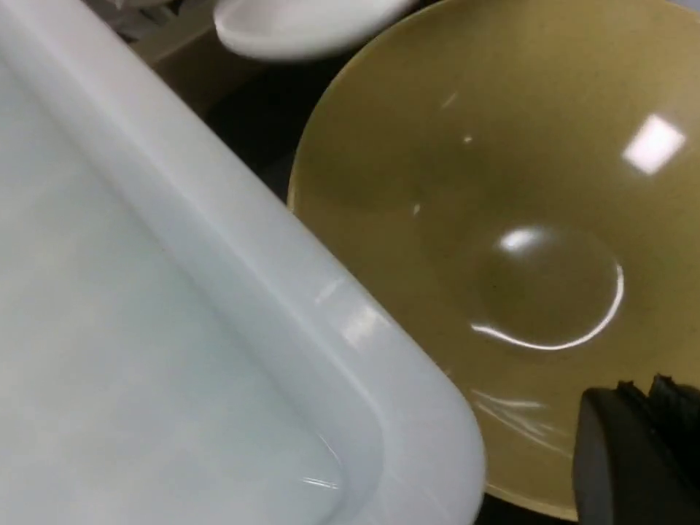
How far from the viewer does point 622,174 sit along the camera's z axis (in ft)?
1.043

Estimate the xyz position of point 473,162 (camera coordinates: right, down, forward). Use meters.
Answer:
(0.061, -0.050, 0.323)

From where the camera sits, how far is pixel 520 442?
0.255 m

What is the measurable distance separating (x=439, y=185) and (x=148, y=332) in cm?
15.7

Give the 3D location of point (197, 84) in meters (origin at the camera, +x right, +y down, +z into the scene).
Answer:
(-0.076, -0.089, 0.336)

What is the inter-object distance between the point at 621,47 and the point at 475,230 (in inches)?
4.26

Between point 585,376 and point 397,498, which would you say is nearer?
point 397,498

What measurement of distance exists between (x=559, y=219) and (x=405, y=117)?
0.098 metres

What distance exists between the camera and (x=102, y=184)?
0.358 m

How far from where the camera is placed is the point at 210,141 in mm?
197

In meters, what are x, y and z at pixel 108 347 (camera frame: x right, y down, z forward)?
(-0.115, 0.041, 0.322)

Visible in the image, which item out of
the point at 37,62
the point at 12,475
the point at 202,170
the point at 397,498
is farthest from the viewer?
the point at 12,475

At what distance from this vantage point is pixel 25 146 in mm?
370

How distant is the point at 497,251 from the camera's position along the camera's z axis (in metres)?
0.329

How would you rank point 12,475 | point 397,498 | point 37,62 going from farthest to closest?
point 12,475 → point 37,62 → point 397,498

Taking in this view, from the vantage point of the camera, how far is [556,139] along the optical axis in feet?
1.060

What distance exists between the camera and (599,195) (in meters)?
0.327

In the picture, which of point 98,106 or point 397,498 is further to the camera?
point 98,106

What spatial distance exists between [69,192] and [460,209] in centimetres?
20.5

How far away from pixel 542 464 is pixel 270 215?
137 mm

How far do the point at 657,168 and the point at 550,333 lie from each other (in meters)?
0.094

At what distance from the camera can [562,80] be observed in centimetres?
31.0

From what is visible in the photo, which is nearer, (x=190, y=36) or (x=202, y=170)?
(x=202, y=170)
